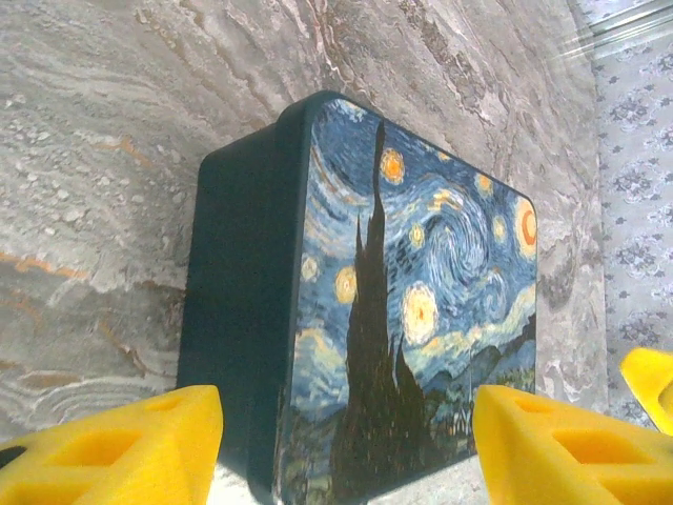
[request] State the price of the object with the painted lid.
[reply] Can't tell from the photo
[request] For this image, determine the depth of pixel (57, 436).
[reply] ~6.7 cm
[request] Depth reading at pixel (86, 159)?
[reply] ~14.6 cm
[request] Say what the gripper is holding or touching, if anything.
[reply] Nothing that can be clearly seen
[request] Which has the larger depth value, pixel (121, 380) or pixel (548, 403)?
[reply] Pixel (121, 380)
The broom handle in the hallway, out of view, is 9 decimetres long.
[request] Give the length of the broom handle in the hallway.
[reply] 9 decimetres
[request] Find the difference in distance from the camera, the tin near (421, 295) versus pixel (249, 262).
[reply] ~2.4 cm
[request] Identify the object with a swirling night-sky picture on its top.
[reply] It is a dark box or tin with a lid showing Van Gogh's The Starry Night.
